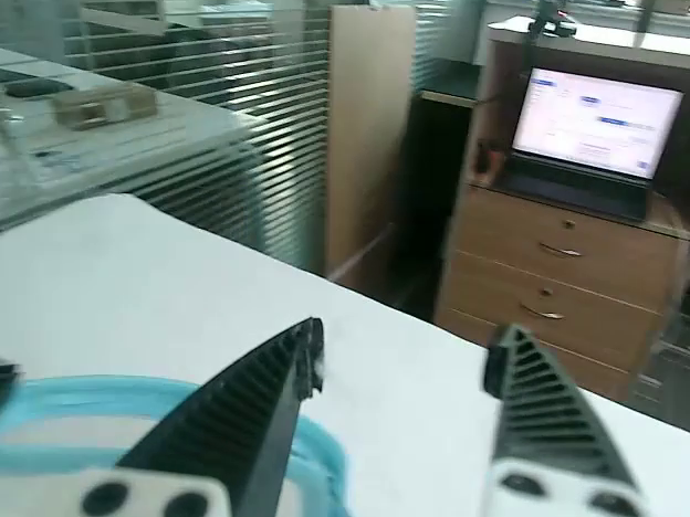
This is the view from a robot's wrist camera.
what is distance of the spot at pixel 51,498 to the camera Approximately 7.1 centimetres
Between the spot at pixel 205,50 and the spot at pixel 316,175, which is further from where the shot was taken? The spot at pixel 316,175
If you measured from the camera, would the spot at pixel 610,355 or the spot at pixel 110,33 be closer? The spot at pixel 110,33
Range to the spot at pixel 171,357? Approximately 57.6 centimetres
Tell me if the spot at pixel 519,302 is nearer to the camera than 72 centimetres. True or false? False
